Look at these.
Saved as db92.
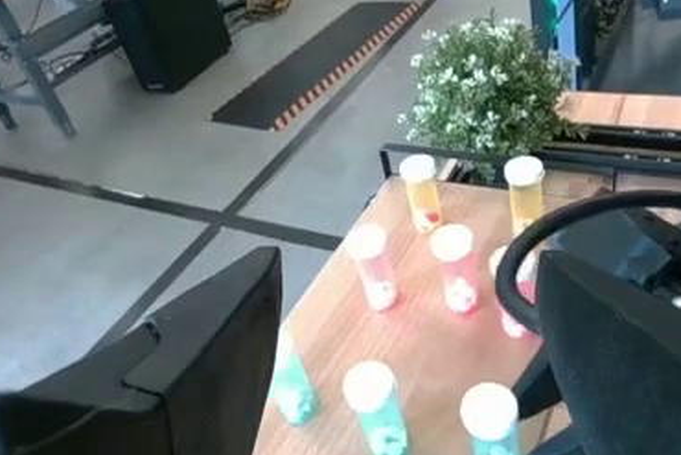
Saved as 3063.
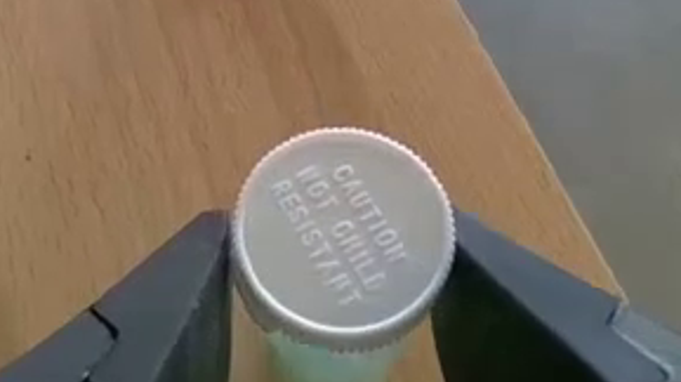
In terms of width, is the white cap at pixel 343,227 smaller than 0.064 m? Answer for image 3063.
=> Yes
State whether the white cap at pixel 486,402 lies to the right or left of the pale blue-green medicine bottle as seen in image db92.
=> Right
